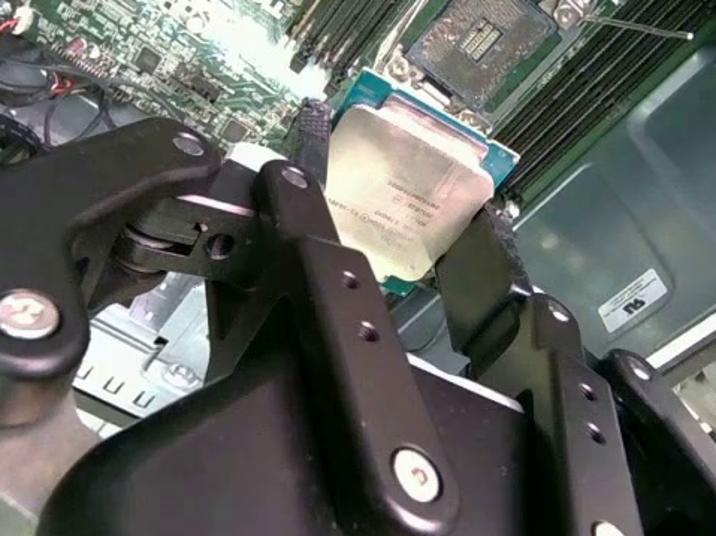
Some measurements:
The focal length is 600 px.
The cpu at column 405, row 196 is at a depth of 14.6 cm.
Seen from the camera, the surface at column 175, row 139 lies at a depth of 10.2 cm.
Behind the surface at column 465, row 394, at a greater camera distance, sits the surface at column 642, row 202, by 18.9 cm.
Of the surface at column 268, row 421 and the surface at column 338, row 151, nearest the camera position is the surface at column 268, row 421.
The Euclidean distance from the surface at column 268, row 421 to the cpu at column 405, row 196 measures 8.7 cm.
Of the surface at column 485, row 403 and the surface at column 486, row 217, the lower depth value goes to the surface at column 485, row 403.
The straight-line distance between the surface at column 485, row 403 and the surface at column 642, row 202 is 22.7 cm.
